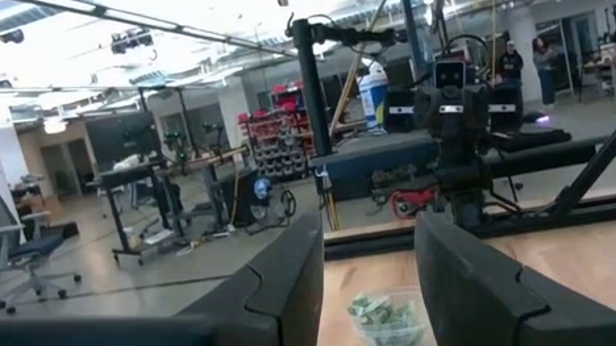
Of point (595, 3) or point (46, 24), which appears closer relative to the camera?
point (595, 3)

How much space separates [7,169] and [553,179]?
182.56 inches

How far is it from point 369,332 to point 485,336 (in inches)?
15.06

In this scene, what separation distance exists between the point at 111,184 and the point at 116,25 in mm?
1718

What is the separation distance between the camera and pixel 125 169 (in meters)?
3.488

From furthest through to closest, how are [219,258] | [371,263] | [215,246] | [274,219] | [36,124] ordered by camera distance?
[36,124], [274,219], [215,246], [219,258], [371,263]

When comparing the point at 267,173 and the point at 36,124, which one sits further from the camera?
the point at 36,124

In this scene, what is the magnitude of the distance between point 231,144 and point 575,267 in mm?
3819

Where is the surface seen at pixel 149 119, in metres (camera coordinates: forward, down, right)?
(3.705, -0.465, -1.352)

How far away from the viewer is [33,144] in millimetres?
4345

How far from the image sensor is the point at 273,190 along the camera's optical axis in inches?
137.77

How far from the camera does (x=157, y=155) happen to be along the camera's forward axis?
3660mm

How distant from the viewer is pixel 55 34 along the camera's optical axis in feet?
13.476

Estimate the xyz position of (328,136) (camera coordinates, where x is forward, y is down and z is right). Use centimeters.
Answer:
(114.9, -10.0, 5.6)

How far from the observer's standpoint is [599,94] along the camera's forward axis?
3.565m

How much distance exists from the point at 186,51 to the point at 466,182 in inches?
160.56

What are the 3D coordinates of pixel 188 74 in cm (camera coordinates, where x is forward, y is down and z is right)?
(435.9, -100.6, -120.4)

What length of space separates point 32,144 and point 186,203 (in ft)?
5.882

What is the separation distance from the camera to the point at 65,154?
14.671 feet

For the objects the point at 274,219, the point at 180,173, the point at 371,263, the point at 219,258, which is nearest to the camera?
the point at 371,263

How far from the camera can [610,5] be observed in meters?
3.539

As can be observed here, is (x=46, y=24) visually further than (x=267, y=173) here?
Yes

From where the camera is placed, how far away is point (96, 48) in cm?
421.5
